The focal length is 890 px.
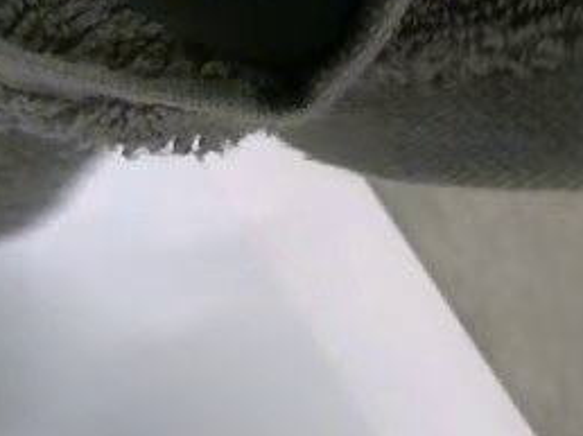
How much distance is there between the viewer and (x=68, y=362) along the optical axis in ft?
1.32

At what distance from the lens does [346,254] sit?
616mm

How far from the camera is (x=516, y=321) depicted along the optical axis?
656 mm

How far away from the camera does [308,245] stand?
1.920ft

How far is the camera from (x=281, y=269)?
1.802 ft

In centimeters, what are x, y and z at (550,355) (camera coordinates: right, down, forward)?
(18.9, 10.1, 64.5)

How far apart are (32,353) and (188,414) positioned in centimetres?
7.8

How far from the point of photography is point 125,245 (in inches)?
18.41

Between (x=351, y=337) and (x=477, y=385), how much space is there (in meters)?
0.13

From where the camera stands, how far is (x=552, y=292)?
2.091ft

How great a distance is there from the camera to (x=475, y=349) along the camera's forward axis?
0.67 m

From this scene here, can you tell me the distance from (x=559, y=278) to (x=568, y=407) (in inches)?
3.72

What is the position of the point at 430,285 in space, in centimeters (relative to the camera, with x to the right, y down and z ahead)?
(10.6, 5.1, 67.9)

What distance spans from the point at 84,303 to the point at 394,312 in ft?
0.82

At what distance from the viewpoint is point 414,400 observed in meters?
0.57

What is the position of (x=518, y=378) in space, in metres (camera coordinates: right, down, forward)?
(0.169, 0.119, 0.661)
